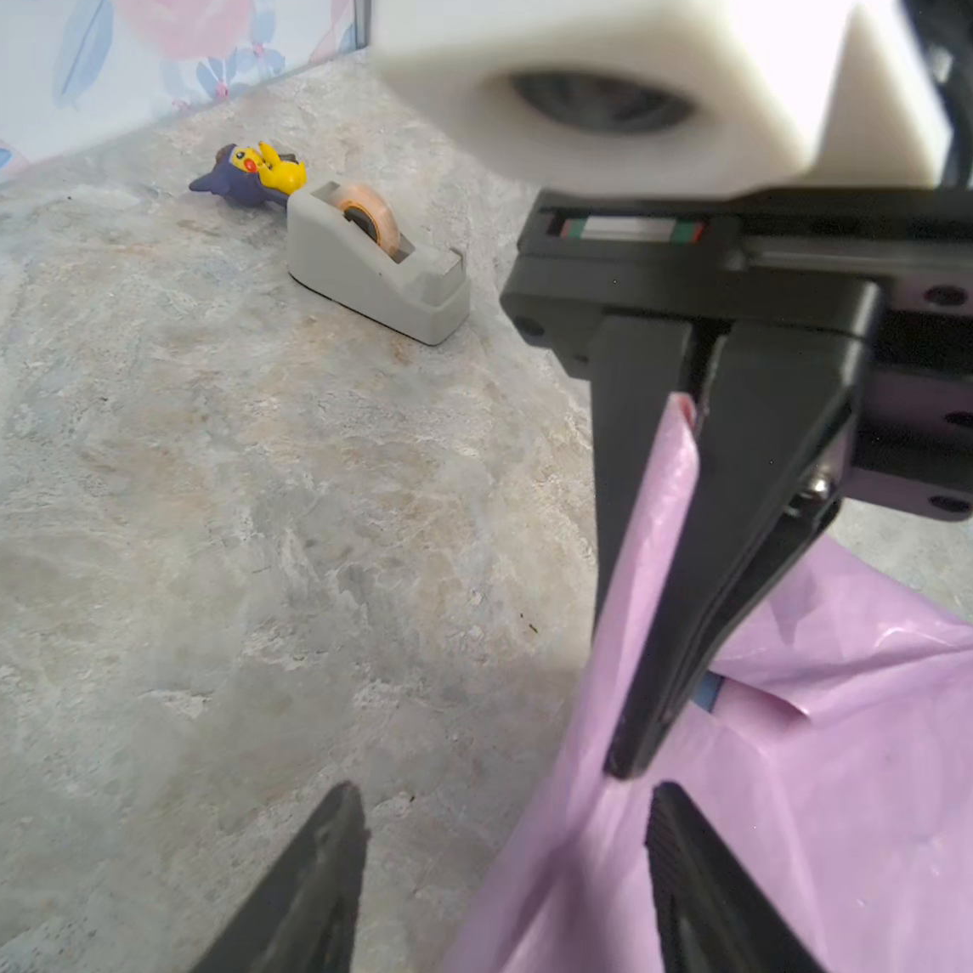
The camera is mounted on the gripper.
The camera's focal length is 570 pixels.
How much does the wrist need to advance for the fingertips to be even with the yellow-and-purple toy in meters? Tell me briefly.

Looks like 0.388 m.

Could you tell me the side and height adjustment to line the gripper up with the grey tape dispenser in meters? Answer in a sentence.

Correction is 0.083 m left and 0.044 m up.

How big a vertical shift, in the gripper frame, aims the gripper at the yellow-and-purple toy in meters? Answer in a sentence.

It's 0.091 m up.

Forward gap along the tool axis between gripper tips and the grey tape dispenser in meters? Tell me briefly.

Around 0.314 m to go.

